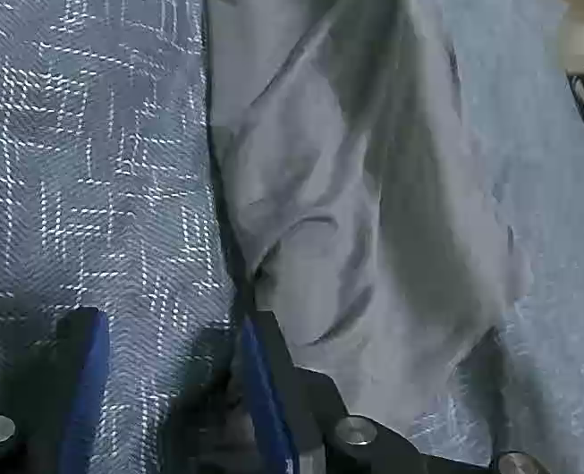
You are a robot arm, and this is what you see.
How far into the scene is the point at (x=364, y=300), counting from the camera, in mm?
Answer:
171 mm.
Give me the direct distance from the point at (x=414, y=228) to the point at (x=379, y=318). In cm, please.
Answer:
4.4 cm.
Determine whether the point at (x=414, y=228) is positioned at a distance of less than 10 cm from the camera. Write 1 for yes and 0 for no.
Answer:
0
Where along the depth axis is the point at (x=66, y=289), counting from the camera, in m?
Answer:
0.117 m.
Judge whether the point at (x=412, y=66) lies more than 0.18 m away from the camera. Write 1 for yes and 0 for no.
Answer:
1
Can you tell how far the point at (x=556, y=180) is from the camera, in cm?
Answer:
46.0 cm.
